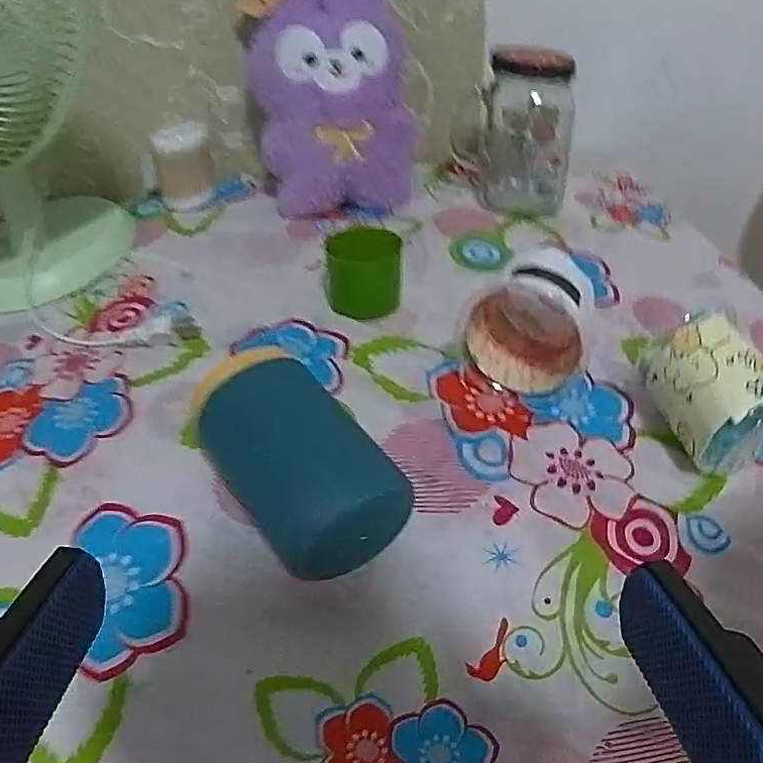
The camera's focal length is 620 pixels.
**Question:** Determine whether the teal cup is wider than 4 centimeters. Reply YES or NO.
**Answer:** YES

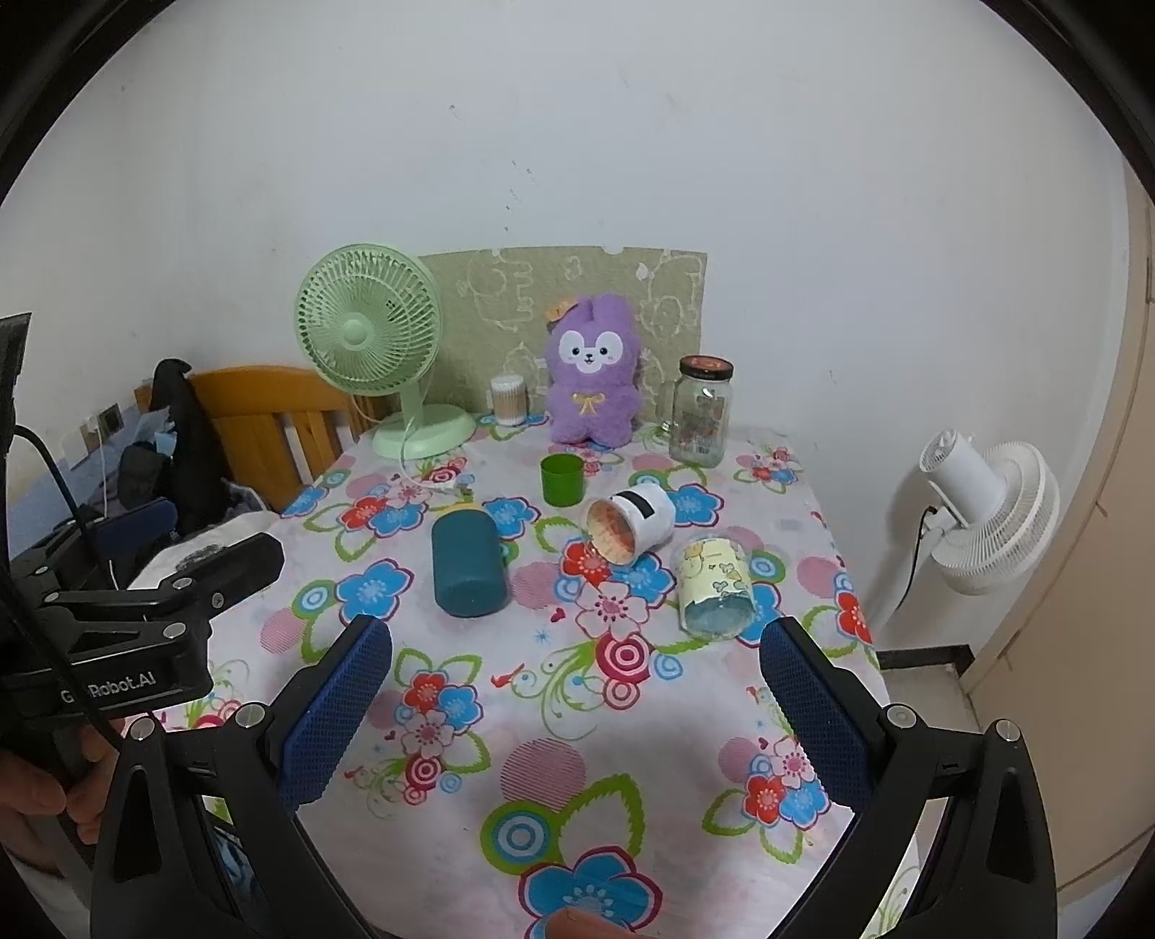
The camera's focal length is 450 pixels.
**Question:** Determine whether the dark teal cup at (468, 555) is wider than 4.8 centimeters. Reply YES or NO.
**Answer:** YES

